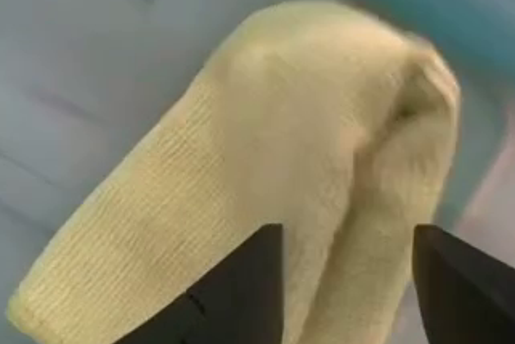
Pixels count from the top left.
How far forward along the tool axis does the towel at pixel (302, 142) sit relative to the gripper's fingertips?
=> 4.3cm
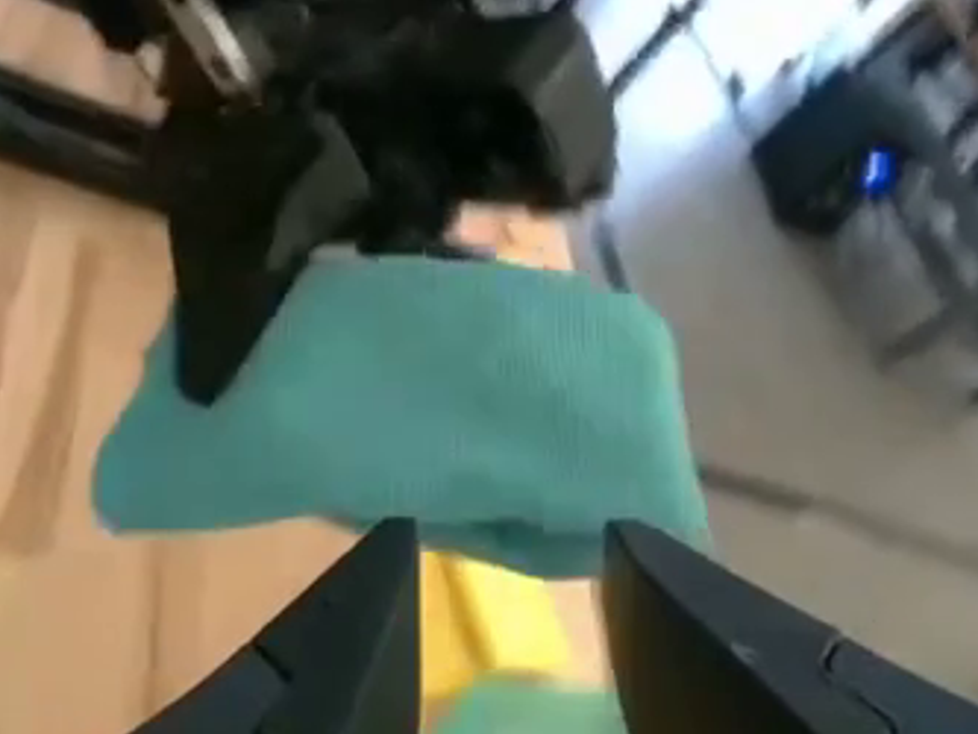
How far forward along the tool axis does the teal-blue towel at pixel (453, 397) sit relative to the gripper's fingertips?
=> 10.5cm
